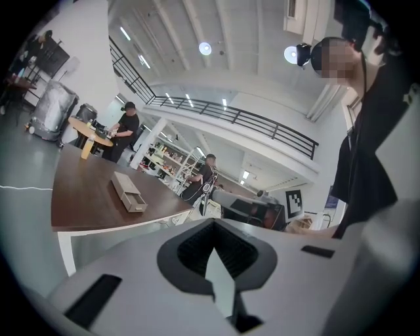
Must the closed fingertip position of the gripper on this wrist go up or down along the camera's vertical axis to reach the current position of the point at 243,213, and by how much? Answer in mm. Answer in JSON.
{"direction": "down", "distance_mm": 26}

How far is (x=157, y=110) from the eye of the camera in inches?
144.54

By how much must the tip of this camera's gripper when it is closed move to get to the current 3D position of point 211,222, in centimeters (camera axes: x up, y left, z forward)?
(-0.4, 0.8, -1.3)

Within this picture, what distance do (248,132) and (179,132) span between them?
359.7cm

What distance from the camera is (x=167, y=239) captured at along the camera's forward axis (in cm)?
6.2

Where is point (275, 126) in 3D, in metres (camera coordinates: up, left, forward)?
(1.286, -1.960, 2.612)

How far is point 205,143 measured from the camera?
4325 mm

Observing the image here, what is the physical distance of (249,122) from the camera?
9.361ft

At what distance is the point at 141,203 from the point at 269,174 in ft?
14.091

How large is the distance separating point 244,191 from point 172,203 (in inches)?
239.70

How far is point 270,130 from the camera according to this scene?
2646 millimetres

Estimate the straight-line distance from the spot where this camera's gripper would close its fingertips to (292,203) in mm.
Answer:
153

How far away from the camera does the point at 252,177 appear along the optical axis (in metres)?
4.052

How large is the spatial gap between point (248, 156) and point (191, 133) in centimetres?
265.6

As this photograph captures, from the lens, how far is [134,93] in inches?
133.41

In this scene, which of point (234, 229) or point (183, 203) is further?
point (183, 203)

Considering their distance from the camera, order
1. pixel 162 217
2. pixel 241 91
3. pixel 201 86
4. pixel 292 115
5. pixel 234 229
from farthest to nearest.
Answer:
pixel 201 86, pixel 241 91, pixel 292 115, pixel 162 217, pixel 234 229

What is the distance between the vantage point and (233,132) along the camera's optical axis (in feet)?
8.600

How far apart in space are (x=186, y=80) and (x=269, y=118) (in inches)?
168.23

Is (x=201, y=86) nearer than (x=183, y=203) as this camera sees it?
No

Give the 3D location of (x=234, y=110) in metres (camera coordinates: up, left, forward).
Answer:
(2.003, -0.796, 3.080)

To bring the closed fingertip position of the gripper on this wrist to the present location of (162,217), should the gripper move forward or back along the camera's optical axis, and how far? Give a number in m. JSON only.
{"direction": "forward", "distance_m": 0.505}

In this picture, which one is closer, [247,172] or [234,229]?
[234,229]

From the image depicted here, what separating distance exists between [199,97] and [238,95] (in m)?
2.113

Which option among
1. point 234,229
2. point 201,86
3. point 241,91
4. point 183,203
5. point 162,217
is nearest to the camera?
point 234,229

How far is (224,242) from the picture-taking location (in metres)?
0.083

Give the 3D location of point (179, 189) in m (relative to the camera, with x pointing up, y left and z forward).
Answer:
(-0.719, 1.112, 3.327)
